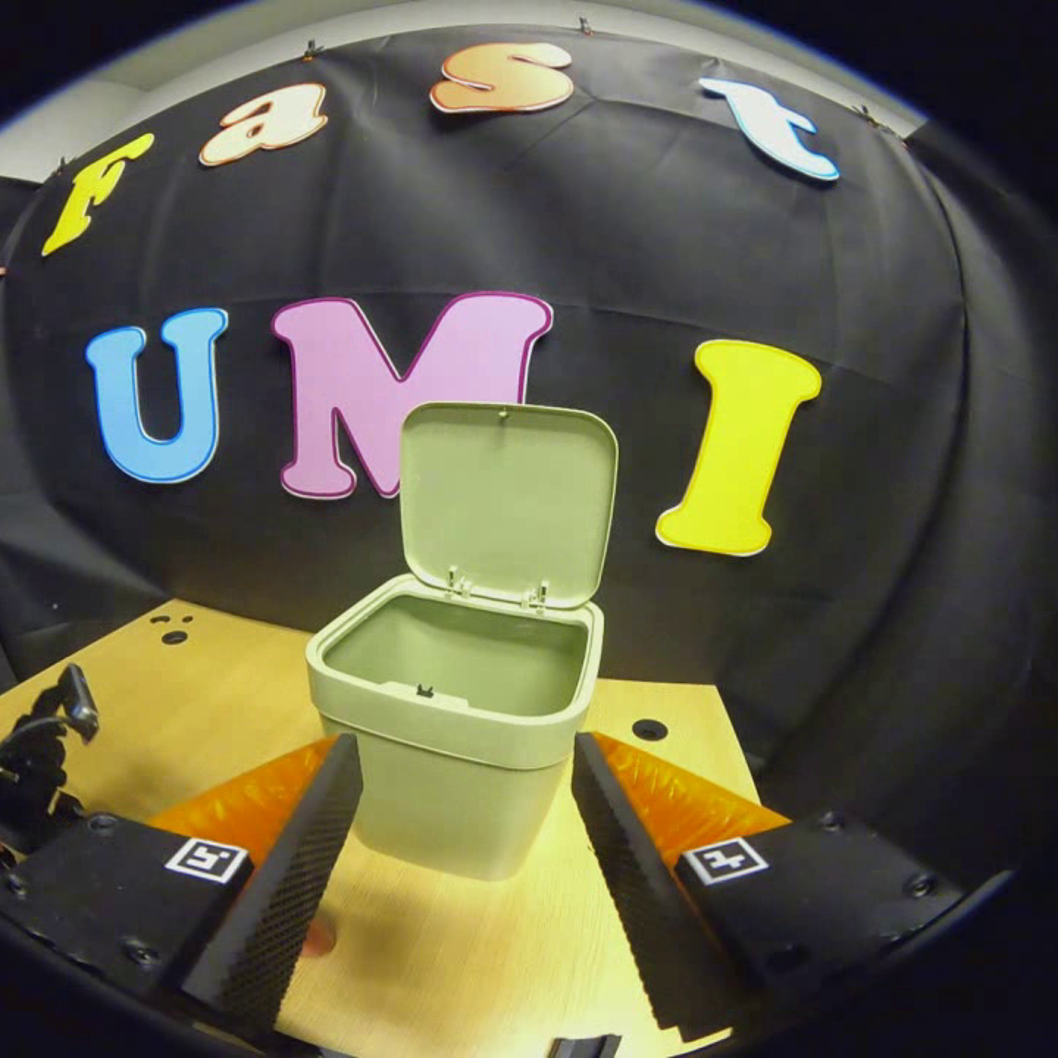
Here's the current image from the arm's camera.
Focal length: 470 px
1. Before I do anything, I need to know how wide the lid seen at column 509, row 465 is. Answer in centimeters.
About 18.7 cm, judging by the image.
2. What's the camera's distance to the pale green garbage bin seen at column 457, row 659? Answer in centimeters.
That's 49.8 cm.
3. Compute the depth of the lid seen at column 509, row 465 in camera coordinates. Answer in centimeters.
Somewhere near 39.0 cm.
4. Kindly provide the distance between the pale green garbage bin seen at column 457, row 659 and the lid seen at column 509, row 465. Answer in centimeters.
Somewhere around 24.5 cm.
